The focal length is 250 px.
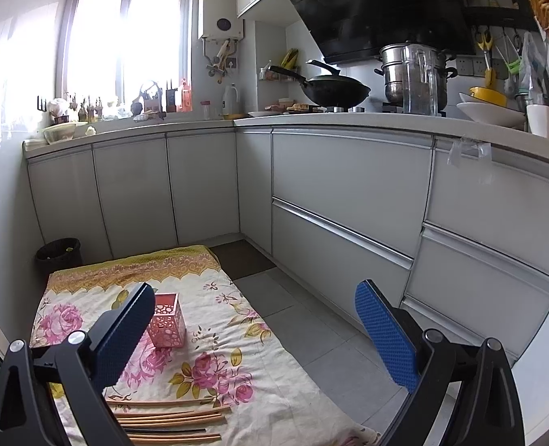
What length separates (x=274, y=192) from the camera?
1148mm

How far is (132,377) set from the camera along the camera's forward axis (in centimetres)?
36.0

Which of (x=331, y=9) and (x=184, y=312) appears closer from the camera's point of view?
(x=184, y=312)

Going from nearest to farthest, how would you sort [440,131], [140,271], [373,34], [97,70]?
[440,131] → [140,271] → [373,34] → [97,70]

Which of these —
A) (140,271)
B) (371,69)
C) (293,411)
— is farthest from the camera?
(371,69)

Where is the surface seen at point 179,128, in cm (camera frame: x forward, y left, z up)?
(117.2, 49.2, 49.4)

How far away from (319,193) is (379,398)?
29.14 inches

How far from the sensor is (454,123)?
40.6cm

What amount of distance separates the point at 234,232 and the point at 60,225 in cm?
106.1

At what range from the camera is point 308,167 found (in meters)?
0.904

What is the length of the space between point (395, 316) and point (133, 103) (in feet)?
6.385

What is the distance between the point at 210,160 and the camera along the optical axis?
133.2 centimetres

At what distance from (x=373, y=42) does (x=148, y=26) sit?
5.480 ft

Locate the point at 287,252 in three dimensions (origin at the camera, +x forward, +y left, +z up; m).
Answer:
(1.157, -0.063, -0.138)

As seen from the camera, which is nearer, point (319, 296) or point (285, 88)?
point (319, 296)

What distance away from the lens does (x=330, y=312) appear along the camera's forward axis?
101.1 cm

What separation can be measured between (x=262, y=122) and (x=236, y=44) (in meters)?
1.092

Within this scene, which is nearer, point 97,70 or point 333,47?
point 333,47

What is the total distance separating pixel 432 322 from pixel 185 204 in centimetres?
128.1

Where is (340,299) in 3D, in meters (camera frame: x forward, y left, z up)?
(0.896, -0.251, -0.288)

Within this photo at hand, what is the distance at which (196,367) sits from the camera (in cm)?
41.3

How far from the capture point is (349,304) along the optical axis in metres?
0.856

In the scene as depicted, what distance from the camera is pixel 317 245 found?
959mm
